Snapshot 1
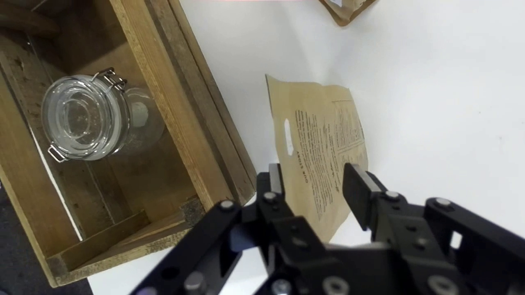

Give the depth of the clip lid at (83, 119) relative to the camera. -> 0.306 metres.
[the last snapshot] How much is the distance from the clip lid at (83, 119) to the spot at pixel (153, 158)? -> 0.117 metres.
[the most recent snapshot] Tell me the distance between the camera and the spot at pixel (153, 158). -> 0.405 metres.
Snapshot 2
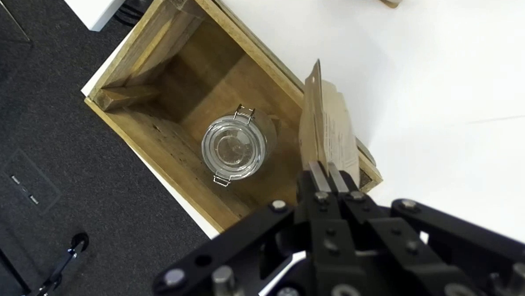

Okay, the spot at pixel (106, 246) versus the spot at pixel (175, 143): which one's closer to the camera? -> The spot at pixel (175, 143).
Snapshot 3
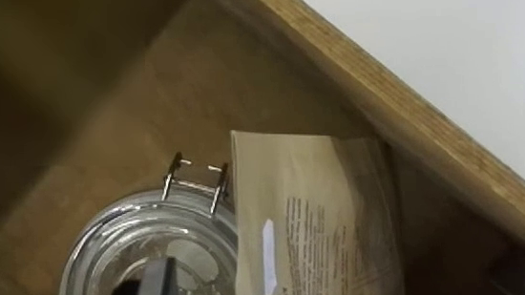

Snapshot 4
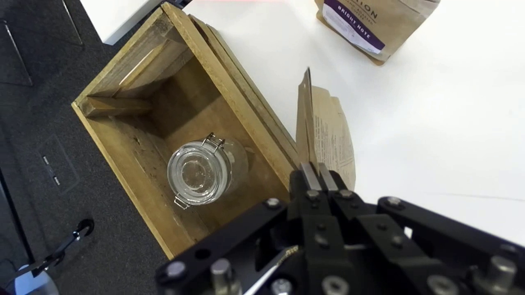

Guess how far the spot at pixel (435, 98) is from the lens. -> 0.393 metres.
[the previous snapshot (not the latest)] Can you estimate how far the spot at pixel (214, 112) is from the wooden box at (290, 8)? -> 0.146 metres.
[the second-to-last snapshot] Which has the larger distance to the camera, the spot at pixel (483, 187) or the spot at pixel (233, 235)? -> The spot at pixel (233, 235).
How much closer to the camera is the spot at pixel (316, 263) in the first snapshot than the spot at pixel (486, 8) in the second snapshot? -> 0.338 metres.
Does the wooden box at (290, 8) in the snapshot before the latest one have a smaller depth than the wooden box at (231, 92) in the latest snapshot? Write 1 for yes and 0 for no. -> 1
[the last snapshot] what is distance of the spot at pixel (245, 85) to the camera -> 0.421 metres.
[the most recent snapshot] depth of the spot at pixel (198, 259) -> 0.089 metres.
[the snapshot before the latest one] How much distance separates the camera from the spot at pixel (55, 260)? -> 0.375 metres.
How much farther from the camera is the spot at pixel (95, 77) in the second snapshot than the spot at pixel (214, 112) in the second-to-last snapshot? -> 0.196 metres.
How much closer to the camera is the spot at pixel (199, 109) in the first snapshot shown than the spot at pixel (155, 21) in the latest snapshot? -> 0.070 metres.
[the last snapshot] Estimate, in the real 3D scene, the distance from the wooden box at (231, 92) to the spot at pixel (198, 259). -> 0.281 metres.
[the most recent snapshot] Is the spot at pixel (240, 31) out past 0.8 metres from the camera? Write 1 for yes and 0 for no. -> 0
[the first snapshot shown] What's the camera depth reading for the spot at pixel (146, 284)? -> 0.079 metres.
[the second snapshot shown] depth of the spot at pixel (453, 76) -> 0.446 metres.
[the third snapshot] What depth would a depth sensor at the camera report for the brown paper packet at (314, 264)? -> 0.240 metres.
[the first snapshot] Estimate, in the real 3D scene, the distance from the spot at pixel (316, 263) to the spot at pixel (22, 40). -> 0.482 metres.
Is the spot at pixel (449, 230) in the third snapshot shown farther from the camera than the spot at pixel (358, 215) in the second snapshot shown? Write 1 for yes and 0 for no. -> 1
